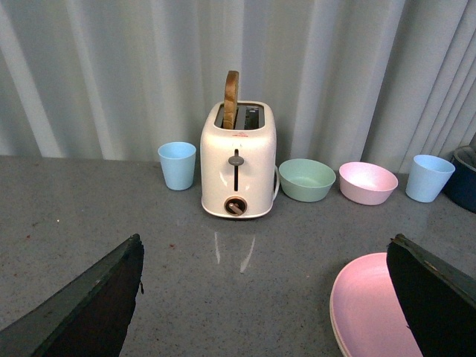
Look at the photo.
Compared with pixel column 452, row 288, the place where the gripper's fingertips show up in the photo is higher.
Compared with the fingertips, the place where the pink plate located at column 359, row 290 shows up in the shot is lower.
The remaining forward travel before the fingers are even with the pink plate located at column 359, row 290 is 21 cm.
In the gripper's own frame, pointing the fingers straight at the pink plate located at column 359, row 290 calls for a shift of 16 cm to the right and 27 cm down.
